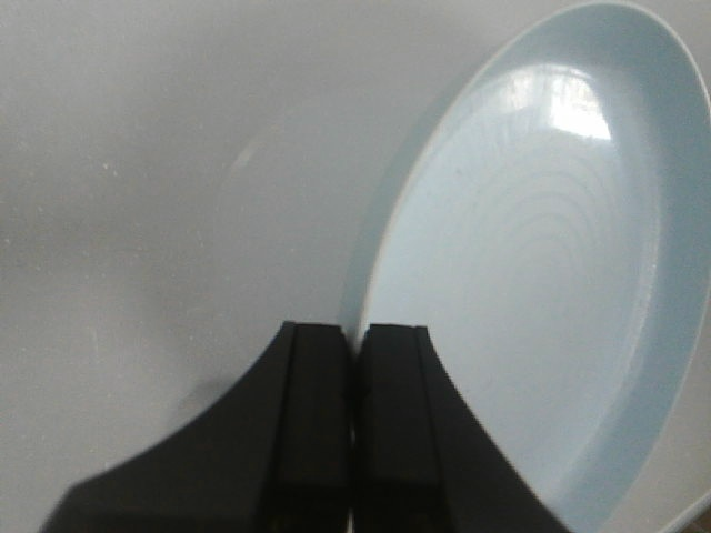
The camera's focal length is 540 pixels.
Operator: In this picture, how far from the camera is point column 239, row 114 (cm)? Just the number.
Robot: 18.7
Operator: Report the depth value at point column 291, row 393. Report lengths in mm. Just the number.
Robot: 90
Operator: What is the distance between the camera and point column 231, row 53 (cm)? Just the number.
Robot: 18.4
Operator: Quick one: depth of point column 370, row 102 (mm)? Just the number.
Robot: 206
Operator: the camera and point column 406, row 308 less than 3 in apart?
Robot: No.
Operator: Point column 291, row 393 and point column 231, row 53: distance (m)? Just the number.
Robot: 0.133
